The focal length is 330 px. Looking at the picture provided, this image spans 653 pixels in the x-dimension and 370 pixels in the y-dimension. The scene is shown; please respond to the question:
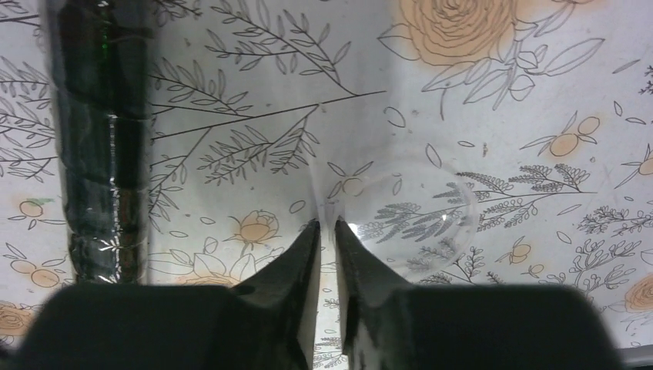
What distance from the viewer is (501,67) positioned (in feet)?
0.386

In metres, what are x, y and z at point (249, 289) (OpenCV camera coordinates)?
(-0.018, 0.023, 0.075)

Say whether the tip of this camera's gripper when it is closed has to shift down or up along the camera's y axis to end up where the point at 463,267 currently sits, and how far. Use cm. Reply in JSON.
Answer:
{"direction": "down", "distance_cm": 2.3}

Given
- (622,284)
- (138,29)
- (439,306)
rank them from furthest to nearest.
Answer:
(622,284) → (138,29) → (439,306)

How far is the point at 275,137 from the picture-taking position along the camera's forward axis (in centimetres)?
12.5

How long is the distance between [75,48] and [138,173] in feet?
0.134

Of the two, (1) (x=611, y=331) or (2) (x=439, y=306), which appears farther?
(1) (x=611, y=331)

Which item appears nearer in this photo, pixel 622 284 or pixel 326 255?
pixel 326 255

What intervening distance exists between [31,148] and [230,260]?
0.287 feet

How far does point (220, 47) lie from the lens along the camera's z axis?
0.351 ft

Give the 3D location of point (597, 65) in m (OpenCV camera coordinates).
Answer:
(0.098, -0.045, 0.120)

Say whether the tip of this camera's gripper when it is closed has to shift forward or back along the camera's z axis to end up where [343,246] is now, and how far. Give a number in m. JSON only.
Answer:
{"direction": "back", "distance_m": 0.038}

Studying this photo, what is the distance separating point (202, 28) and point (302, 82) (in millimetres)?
35

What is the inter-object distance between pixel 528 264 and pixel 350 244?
120 millimetres

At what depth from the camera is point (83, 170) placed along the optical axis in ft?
0.332

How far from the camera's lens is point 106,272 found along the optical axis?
0.124 m

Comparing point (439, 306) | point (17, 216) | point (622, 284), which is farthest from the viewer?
point (622, 284)

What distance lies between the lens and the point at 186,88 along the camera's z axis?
0.113 meters

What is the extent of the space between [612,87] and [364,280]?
12.4 cm

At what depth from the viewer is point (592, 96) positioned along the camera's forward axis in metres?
0.126

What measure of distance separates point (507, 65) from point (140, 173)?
13.3cm

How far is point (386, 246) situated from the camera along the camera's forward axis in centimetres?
16.1

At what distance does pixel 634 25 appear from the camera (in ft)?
0.372

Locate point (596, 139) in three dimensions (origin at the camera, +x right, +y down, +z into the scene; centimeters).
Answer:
(11.1, -2.1, 13.7)

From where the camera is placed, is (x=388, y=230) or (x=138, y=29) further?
(x=388, y=230)

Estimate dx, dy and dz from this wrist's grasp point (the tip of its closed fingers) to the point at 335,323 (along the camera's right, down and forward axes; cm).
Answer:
(0.4, 5.9, 4.2)

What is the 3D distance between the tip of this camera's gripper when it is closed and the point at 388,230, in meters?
0.029
